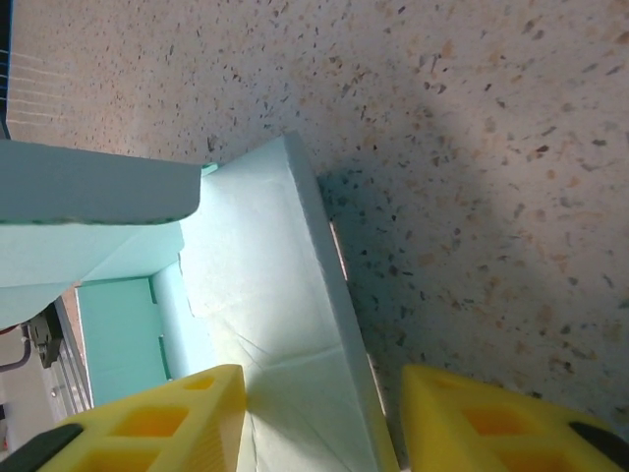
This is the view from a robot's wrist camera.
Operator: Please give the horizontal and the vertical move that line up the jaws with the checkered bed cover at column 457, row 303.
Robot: This photo doesn't show any checkered bed cover.
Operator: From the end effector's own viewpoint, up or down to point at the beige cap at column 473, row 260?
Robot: I can't tell, because I don't see any beige cap.
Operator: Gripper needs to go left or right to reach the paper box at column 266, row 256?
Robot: left
